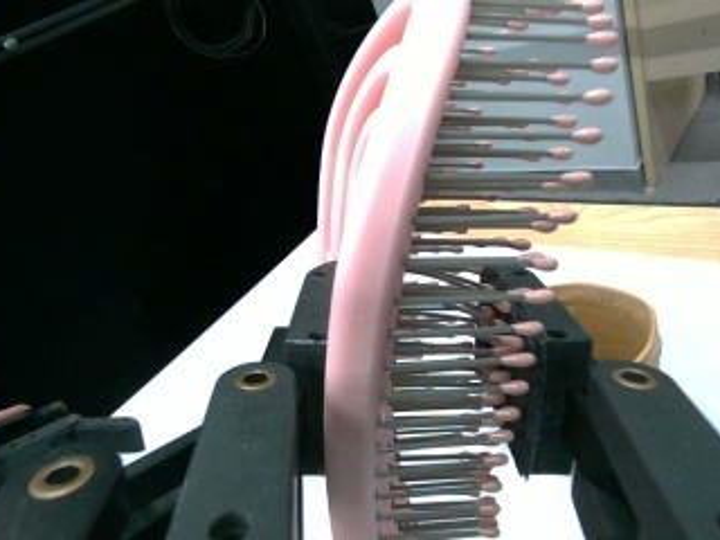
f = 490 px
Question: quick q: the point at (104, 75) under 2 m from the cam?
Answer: Yes.

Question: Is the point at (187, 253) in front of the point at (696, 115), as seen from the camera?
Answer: Yes.

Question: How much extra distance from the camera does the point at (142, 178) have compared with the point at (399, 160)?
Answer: By about 1.19 m.

